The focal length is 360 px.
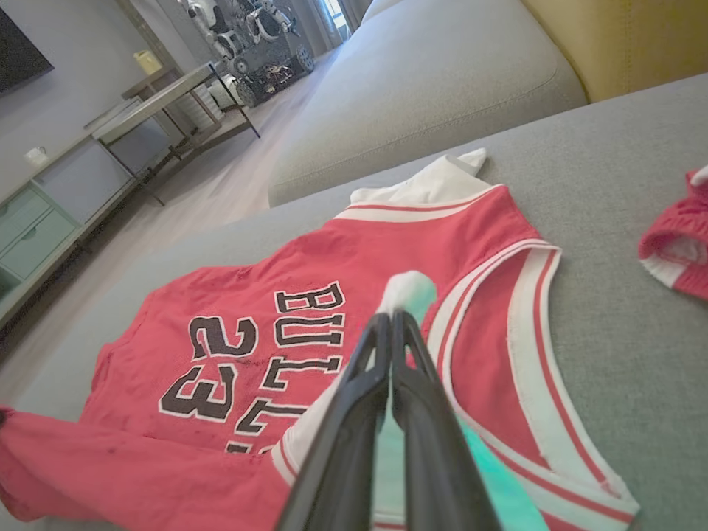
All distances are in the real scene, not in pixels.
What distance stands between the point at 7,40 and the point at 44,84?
273 mm

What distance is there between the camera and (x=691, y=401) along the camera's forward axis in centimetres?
13.5

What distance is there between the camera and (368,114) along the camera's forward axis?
64.7cm

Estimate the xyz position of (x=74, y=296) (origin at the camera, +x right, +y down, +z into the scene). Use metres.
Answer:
(-1.413, 0.158, 1.925)

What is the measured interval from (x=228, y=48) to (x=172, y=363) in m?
3.747

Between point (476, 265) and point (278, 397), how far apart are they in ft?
0.521

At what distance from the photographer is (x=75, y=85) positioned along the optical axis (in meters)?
2.593

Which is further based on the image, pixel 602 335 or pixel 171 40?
pixel 171 40

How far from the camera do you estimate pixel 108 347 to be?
39.2 centimetres

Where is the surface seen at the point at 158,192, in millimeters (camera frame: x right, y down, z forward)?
(-1311, -486, 2606)

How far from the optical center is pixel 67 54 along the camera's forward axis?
8.528 feet

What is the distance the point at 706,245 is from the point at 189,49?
4.253m

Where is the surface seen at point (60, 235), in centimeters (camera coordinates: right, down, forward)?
(-162.6, -16.2, 213.4)

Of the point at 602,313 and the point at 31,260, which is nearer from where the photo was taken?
the point at 602,313

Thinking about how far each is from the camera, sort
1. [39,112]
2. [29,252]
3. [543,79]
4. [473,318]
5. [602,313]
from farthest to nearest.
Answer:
[39,112], [29,252], [543,79], [473,318], [602,313]

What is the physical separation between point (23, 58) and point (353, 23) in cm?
242.0

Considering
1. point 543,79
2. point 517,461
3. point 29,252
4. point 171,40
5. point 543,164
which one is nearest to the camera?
point 517,461

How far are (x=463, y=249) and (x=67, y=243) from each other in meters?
2.522

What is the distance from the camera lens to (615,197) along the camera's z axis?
22.7 cm

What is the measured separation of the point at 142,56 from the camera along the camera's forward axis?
2919 mm

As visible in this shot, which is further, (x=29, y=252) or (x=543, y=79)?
(x=29, y=252)

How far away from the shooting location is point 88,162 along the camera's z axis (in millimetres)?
2351

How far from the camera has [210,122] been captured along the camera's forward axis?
3292 millimetres
